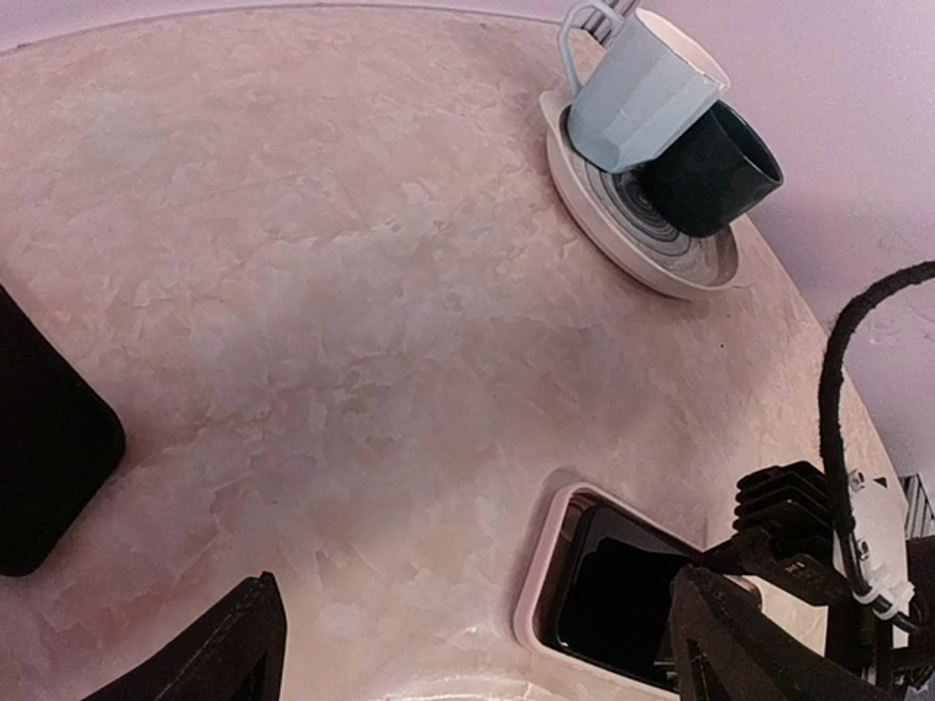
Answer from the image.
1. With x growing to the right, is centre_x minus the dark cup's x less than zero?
yes
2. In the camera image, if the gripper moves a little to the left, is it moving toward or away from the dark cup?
away from
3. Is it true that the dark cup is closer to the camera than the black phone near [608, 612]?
no
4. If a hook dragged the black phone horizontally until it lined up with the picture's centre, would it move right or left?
left
